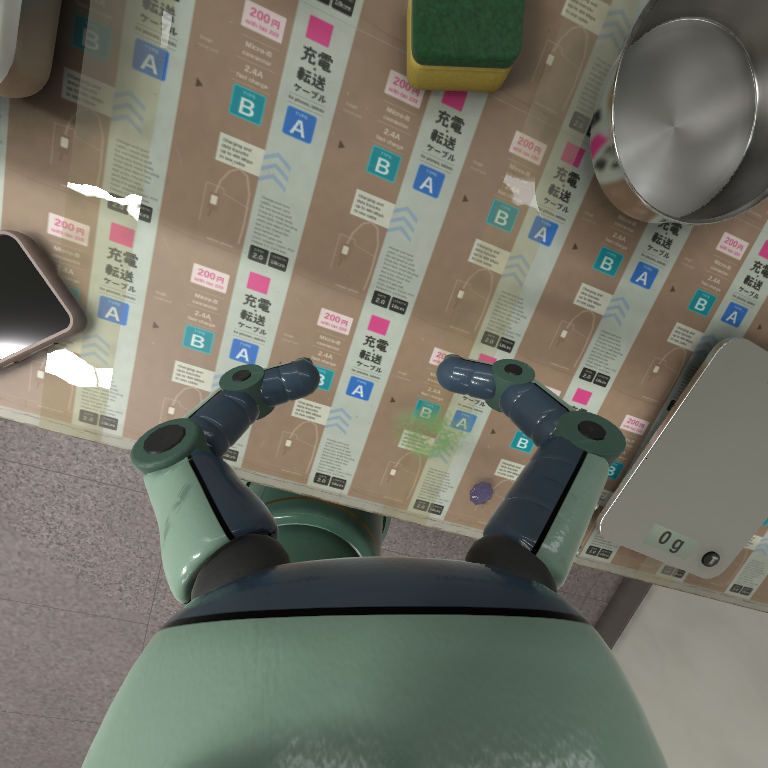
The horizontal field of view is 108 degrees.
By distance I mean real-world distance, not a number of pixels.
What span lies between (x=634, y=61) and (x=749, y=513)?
418mm

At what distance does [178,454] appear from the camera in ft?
0.177

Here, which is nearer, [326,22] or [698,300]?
[326,22]

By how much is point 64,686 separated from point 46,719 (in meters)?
0.214

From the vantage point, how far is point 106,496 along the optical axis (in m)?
1.004

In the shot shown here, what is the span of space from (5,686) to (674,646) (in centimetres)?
268.5

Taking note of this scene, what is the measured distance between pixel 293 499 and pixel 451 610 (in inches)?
15.91

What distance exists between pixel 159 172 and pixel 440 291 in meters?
0.224

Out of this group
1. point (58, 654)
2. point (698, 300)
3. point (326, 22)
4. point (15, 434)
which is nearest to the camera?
point (326, 22)

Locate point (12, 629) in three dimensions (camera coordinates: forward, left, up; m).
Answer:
(1.098, 1.470, -0.971)

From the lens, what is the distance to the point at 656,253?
0.777ft

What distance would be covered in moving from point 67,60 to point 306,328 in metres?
0.225

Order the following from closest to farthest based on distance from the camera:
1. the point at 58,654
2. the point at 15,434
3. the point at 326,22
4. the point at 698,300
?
the point at 326,22 → the point at 698,300 → the point at 15,434 → the point at 58,654

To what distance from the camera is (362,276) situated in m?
0.224

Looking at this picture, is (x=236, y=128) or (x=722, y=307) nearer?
(x=236, y=128)

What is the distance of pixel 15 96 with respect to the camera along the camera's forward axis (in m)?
0.178

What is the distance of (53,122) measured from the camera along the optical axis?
189 mm

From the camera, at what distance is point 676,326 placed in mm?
252

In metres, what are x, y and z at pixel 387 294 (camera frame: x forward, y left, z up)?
(0.229, -0.003, 0.074)

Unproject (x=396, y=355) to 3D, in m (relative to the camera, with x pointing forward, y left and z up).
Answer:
(0.240, -0.011, 0.025)

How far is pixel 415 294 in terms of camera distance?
0.230m

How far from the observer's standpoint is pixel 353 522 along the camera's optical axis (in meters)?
0.387
